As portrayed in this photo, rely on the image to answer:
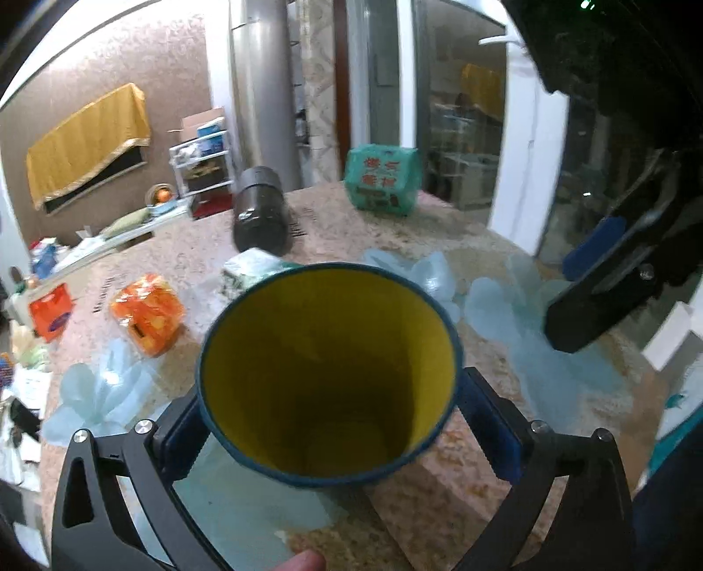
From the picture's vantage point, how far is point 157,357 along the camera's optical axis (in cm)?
20.4

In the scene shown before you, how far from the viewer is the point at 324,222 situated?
15.11 inches

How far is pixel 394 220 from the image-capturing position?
14.95 inches

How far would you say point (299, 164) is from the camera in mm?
1522

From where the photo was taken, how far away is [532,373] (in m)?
0.18

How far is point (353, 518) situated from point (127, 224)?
188.8 centimetres

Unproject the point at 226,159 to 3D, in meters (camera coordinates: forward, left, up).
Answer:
(1.263, 0.660, 0.735)

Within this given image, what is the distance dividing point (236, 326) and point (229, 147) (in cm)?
154.7

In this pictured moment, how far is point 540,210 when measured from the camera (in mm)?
523

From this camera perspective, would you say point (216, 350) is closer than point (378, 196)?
Yes

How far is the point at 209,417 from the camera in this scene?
2.41 inches

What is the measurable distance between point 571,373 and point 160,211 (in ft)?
6.25

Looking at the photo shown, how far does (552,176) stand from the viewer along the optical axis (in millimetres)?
453

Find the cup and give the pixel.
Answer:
(327,374)

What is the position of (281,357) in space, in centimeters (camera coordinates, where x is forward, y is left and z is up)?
(10.9, 2.7, -2.7)

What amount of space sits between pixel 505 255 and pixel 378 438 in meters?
0.28

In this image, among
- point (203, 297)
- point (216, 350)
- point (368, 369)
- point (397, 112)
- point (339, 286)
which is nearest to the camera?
point (216, 350)

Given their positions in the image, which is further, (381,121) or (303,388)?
(381,121)
